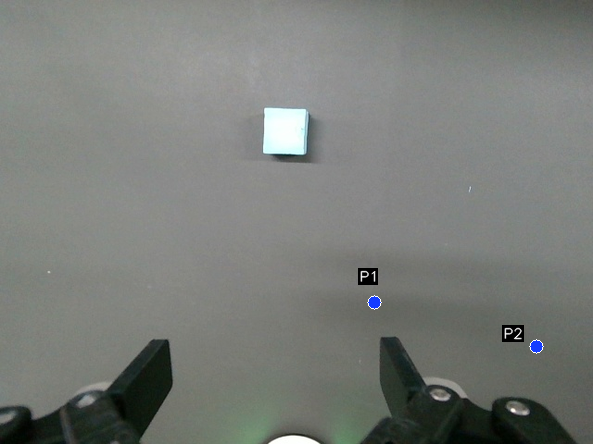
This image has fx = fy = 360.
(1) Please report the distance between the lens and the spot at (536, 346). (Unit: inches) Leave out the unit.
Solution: 23.3
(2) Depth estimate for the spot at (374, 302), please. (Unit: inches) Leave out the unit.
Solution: 23.5
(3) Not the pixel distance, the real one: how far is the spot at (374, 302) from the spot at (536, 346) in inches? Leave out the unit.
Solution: 11.0
